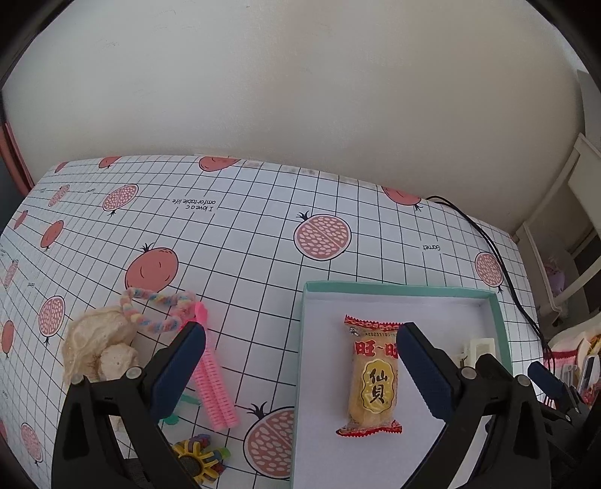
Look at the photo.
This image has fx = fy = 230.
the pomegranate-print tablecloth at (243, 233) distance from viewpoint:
246 millimetres.
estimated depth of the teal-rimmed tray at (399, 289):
211 millimetres.
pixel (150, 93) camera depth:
249 millimetres.
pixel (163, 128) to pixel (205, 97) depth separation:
41 millimetres.
